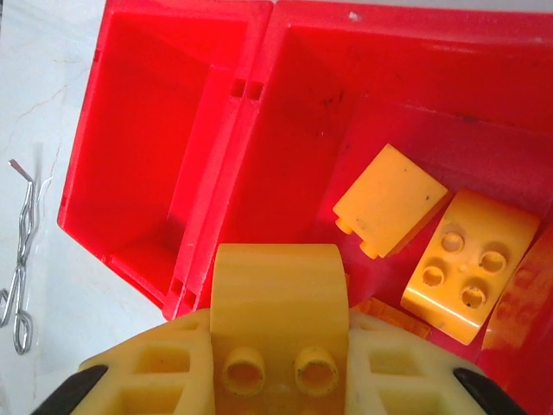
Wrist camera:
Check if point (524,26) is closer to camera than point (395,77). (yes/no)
Yes
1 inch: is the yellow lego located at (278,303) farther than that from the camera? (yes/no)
Yes
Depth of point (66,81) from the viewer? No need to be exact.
Along the camera's viewing axis, point (66,81) is 15 inches out.
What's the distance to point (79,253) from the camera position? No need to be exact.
The distance between the camera and point (79,253) comes out to 14 inches.
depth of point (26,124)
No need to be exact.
The estimated depth of point (26,124) from the camera is 17 inches.
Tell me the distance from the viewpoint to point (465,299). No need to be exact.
Point (465,299) has a depth from the camera of 5 inches.
